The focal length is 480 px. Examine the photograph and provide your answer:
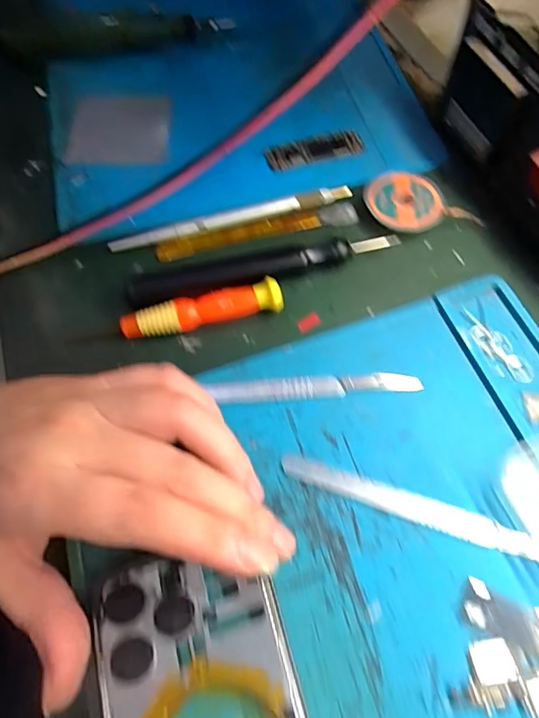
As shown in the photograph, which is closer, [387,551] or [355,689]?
[355,689]

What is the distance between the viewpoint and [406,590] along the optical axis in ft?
0.655

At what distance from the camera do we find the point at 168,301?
0.843 feet

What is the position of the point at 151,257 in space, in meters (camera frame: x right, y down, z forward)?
(-0.069, -0.060, 0.282)

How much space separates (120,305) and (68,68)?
214mm

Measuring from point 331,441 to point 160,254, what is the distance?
0.482ft

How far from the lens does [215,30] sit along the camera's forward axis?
14.03 inches

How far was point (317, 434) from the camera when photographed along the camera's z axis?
23.0cm

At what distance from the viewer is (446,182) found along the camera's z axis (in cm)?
29.0

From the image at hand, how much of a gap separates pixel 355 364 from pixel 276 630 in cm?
12.3

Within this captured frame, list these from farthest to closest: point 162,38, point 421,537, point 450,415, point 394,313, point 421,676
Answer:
point 162,38
point 394,313
point 450,415
point 421,537
point 421,676

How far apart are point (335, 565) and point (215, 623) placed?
0.176 ft

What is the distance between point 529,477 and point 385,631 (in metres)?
0.093

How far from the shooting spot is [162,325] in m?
0.255

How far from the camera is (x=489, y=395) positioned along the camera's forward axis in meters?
0.233

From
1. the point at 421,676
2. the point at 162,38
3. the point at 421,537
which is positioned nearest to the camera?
the point at 421,676

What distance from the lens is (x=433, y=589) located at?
199mm

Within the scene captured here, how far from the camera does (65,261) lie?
285 mm

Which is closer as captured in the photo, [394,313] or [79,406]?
[79,406]

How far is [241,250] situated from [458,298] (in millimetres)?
122

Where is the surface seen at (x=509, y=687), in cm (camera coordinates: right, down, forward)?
(9.0, 12.4, 18.0)

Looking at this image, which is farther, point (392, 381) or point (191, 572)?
point (392, 381)

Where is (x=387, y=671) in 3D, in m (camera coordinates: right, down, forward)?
(0.046, 0.122, 0.188)
